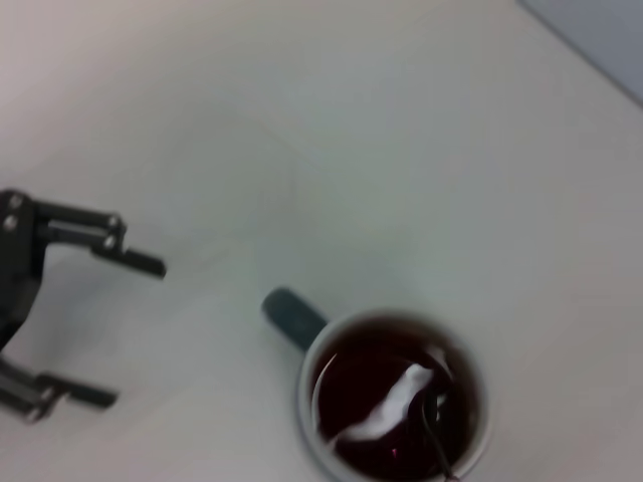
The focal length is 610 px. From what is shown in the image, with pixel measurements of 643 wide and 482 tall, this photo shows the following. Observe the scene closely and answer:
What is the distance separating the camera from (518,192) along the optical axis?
0.366 metres

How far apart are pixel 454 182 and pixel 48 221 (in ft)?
0.740

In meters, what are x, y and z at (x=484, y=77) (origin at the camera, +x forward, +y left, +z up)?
(0.394, -0.101, 0.106)

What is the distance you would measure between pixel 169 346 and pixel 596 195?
263 millimetres

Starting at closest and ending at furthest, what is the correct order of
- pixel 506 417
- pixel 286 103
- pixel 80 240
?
1. pixel 80 240
2. pixel 506 417
3. pixel 286 103

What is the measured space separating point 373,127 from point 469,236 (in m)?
0.092

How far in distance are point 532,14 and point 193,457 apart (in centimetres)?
34.7

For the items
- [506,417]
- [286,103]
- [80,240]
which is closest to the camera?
[80,240]

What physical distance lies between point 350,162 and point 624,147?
167 mm

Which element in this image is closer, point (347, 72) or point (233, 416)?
point (233, 416)

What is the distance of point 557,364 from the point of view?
332 millimetres

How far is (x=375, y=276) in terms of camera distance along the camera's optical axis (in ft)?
1.152

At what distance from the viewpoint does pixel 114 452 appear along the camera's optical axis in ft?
1.062

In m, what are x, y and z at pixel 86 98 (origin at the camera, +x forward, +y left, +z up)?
(0.396, 0.156, 0.093)

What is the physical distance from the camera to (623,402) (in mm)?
324

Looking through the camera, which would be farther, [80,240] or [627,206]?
[627,206]

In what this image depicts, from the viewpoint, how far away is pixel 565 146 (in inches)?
14.78

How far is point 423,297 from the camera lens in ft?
1.136

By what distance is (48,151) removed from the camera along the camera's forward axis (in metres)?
0.384

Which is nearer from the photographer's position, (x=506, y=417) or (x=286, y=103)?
(x=506, y=417)

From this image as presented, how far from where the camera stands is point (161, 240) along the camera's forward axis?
36.2 cm

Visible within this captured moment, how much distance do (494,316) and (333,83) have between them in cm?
17.9

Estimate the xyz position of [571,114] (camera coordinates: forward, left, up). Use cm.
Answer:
(38.3, -15.1, 8.0)
